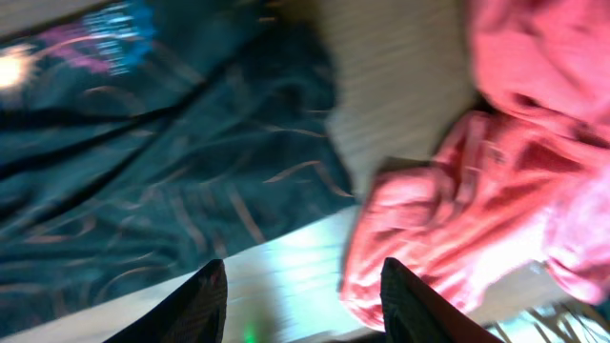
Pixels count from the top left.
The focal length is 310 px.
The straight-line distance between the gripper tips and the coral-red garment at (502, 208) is 7 in.
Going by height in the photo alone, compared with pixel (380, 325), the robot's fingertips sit higher.
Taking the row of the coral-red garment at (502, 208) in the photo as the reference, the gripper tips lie below it.
